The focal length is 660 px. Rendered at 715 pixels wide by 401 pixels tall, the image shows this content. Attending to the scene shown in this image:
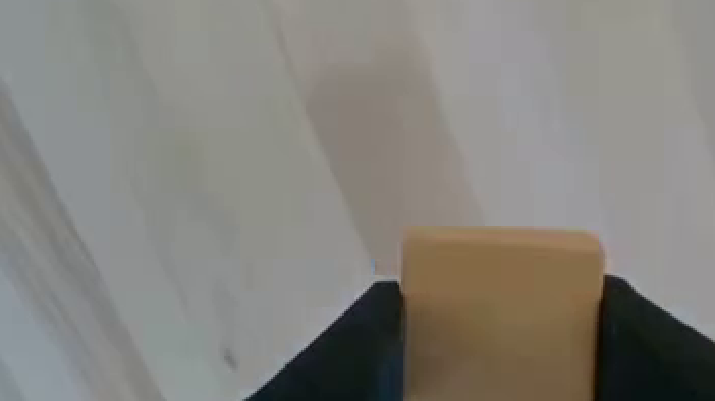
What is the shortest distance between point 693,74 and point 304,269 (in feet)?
0.553

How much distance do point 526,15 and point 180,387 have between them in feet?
0.647

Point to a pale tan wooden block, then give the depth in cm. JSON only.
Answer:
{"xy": [496, 369], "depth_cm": 9.8}

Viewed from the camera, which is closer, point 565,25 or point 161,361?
point 565,25

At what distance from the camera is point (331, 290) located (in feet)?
0.853

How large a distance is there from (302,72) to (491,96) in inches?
2.78

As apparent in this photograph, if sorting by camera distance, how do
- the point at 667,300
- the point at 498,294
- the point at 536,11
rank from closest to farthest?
the point at 498,294, the point at 536,11, the point at 667,300

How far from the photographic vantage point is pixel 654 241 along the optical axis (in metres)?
0.253

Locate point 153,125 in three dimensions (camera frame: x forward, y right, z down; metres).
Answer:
(0.248, -0.073, -0.027)

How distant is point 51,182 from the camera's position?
25.3 centimetres

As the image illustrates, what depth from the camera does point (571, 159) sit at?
0.248 m

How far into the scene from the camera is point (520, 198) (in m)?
0.251

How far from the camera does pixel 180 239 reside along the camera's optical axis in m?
0.257

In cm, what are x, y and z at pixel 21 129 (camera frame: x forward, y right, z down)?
(25.0, -11.9, -2.6)

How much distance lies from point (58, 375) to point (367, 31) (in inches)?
7.05

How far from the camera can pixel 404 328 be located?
0.090 meters

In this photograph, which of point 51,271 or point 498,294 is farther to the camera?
point 51,271

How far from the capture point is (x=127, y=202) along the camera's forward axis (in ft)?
0.835
